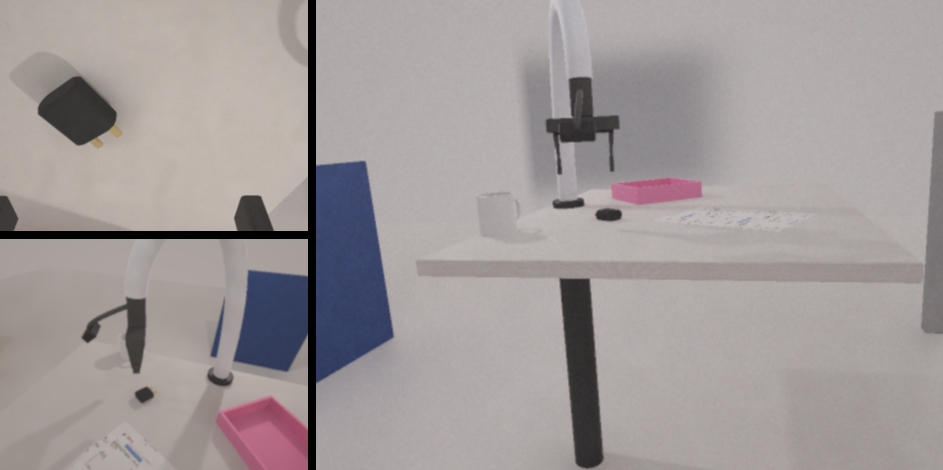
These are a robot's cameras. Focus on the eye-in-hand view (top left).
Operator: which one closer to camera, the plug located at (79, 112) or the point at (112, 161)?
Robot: plug located at (79, 112)
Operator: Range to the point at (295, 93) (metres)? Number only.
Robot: 0.236
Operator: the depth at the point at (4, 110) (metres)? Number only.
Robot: 0.239
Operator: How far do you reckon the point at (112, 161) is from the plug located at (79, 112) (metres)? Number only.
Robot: 0.087
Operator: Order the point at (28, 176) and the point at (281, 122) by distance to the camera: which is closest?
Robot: point at (281, 122)
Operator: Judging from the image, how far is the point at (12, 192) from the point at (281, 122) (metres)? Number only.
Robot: 0.286
